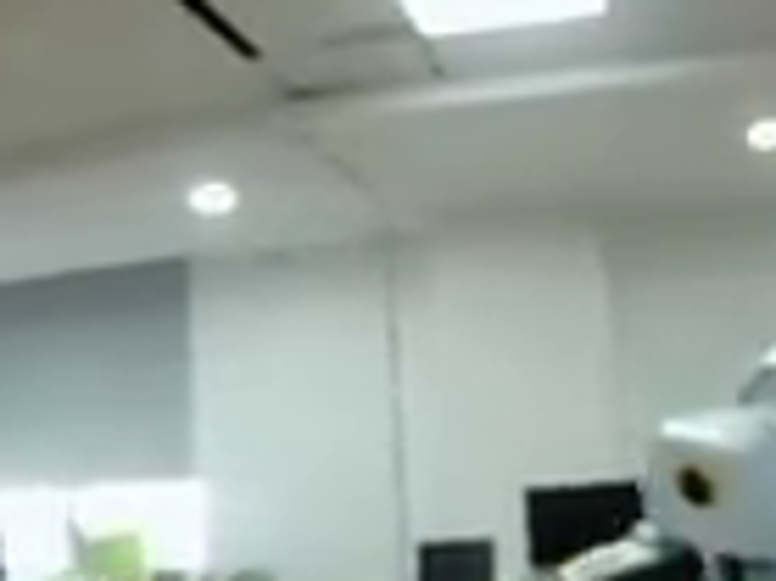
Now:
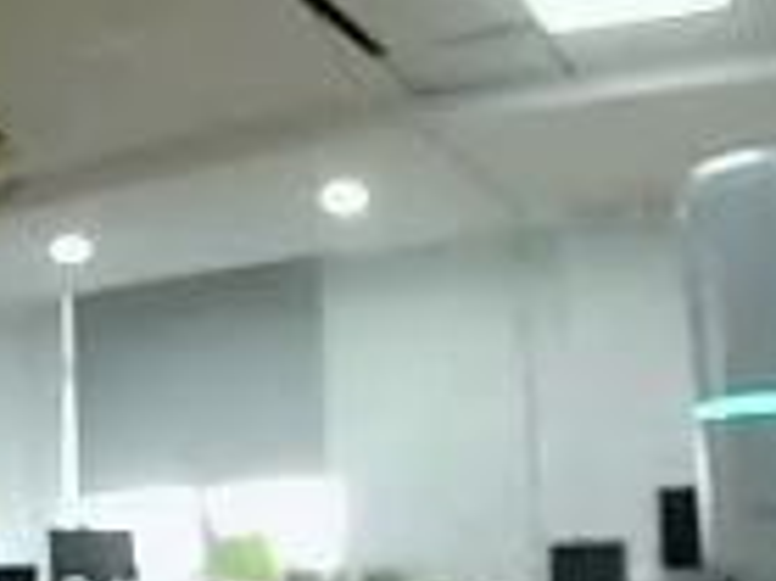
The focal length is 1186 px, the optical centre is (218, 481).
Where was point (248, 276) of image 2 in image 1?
[114, 276]
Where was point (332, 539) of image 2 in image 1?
[198, 539]
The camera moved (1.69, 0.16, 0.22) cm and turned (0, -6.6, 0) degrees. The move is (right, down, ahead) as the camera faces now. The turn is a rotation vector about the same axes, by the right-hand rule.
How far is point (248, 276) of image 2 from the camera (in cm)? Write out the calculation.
Same point in image 1: (114, 276)
Lens distortion: small
Without the rotation = (114, 276) rotated by (0, 6.6, 0) degrees = (251, 277)
Disparity in x = 251 - 248 = 3 px, too small to triangulate
Depth ~ 555.3 cm
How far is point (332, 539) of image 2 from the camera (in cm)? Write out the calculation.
Same point in image 1: (198, 539)
Lens distortion: small
Without the rotation = (198, 539) rotated by (0, 6.6, 0) degrees = (335, 539)
Disparity in x = 335 - 332 = 3 px, too small to triangulate
Depth ~ 526.7 cm
